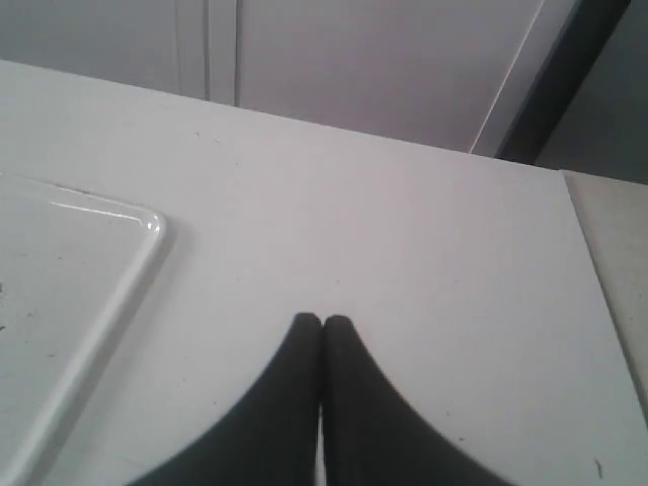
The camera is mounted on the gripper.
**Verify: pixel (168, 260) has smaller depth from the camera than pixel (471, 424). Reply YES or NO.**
NO.

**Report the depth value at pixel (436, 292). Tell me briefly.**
469 mm or so.

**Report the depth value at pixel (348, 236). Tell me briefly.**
505 mm.

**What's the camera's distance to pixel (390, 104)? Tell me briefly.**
The depth is 1107 mm.

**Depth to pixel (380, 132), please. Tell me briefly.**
Roughly 1159 mm.

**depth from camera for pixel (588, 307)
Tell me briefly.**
Roughly 483 mm from the viewpoint.

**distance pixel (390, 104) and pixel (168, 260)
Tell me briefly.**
Looks like 774 mm.

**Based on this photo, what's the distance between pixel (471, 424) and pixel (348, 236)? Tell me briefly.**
~204 mm

